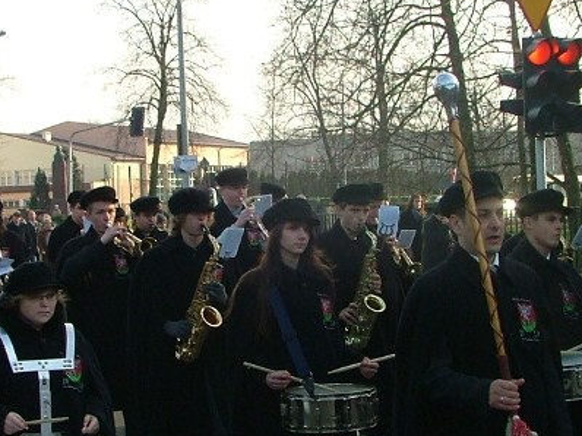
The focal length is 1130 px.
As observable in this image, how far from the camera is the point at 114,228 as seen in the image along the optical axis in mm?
8364

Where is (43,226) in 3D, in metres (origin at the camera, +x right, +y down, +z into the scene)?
(-5.45, 0.18, 24.99)

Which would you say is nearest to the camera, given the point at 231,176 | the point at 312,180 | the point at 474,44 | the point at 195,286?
the point at 195,286

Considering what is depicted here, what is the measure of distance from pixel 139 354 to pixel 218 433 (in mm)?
938

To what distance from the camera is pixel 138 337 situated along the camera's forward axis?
7130 millimetres

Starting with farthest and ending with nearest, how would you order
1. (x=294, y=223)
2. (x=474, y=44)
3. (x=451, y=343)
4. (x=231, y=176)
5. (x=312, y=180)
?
(x=312, y=180), (x=474, y=44), (x=231, y=176), (x=294, y=223), (x=451, y=343)

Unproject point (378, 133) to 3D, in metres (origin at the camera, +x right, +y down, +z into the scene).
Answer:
(1.70, -1.63, 22.14)

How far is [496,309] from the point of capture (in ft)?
13.5

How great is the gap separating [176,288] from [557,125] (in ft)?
11.0

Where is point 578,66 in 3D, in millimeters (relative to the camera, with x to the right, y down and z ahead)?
(2243, -1180, 8867)

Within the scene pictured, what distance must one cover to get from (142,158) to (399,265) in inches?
2578

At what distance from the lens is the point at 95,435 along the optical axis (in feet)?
16.0

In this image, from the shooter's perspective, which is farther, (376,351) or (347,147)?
(347,147)

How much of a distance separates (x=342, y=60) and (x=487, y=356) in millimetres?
17506

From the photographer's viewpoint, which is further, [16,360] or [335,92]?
[335,92]

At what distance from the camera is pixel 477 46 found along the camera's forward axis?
70.0ft

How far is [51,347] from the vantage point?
4894 millimetres

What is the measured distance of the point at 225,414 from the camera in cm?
646

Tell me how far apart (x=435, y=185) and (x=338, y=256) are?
57.9ft

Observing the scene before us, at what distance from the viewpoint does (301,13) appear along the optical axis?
21536mm

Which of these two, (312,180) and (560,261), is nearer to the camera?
(560,261)

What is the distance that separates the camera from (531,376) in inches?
168

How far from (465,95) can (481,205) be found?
669 inches
